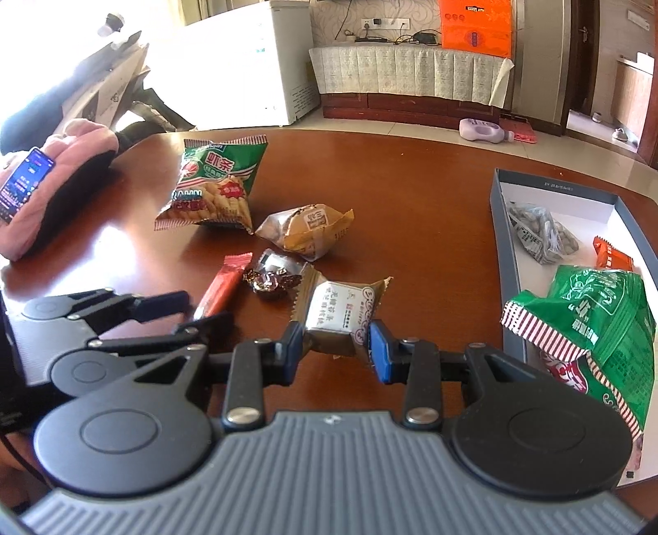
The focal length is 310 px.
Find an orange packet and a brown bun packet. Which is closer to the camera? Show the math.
Orange packet: at (227, 279), depth ≈ 24.4 cm
Brown bun packet: at (334, 312), depth ≈ 13.6 cm
Depths: 13.6 < 24.4
Closer to the camera: brown bun packet
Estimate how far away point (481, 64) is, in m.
1.313
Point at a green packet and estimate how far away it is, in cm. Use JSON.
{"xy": [588, 353], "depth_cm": 11.0}
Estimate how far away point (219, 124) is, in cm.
204.4
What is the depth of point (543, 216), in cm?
22.6
